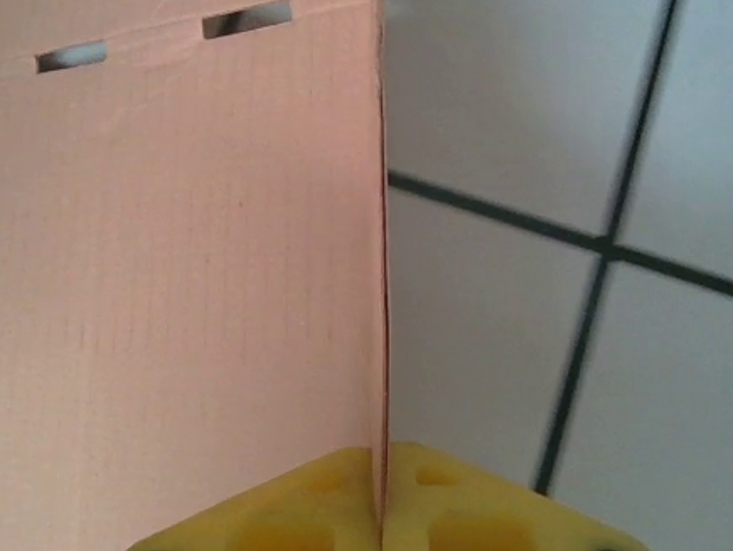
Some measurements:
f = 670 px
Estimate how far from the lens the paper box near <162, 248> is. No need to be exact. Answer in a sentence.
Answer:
It's roughly 14 cm from the lens.
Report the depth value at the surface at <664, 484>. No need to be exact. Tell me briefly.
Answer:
14 cm, roughly.
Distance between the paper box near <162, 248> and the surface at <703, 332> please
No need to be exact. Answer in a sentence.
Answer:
It's about 12 cm.
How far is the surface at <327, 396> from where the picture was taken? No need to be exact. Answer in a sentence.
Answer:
The depth is 12 cm.
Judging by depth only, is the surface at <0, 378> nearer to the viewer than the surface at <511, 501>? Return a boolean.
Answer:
false
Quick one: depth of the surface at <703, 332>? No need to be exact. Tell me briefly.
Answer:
15 cm from the camera.
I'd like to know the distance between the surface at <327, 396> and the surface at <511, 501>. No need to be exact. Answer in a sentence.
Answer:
I'd say 6 cm.
